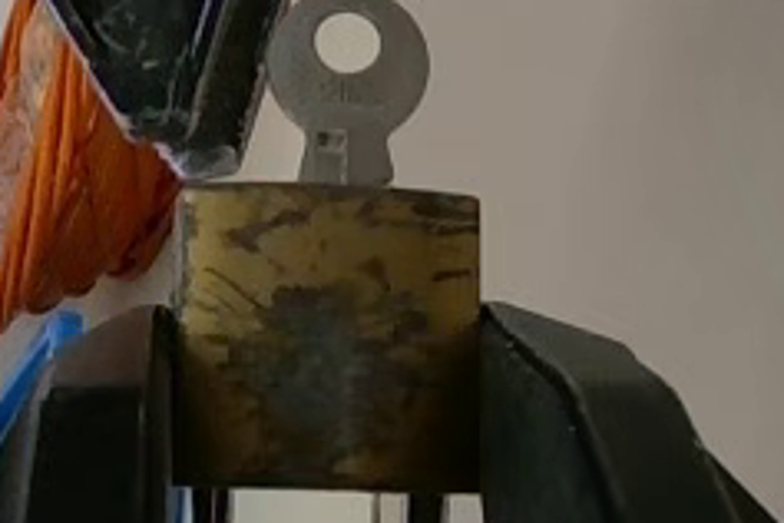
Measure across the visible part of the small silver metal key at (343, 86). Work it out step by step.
Real span ≈ 1.2 cm
Edge pixels: (269, 86), (425, 86)
Apparent span = 425 − 269 = 156 px
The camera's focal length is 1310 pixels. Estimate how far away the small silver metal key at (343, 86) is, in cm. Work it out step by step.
Distance from the camera = focal length × real span ÷ apparent span = 1310 × 1.2 ÷ 156 = 10.1 cm
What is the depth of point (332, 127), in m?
0.10
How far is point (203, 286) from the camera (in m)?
0.10
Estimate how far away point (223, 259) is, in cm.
9.9
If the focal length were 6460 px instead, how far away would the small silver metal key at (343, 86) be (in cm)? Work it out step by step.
Distance from the camera = focal length × real span ÷ apparent span = 6460 × 1.2 ÷ 156 = 49.7 cm
